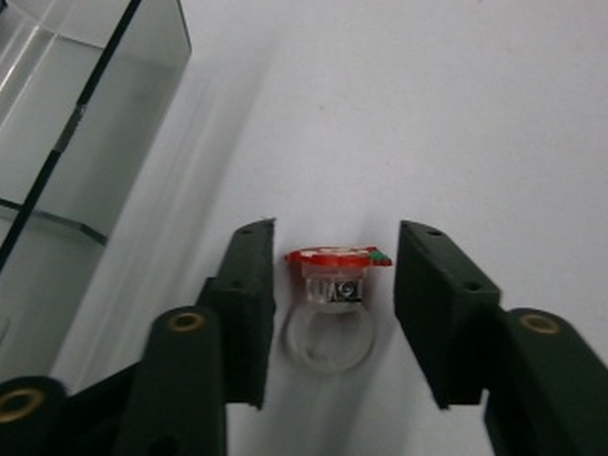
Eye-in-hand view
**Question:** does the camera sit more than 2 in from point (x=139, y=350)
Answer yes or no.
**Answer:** Yes

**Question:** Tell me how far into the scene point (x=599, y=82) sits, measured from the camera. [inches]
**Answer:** Roughly 5.5 in

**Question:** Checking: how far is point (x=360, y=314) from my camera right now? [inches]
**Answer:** Roughly 4.5 in

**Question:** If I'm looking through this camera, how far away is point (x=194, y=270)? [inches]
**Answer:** Roughly 4.6 in

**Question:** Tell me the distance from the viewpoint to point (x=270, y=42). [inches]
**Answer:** Roughly 5.4 in

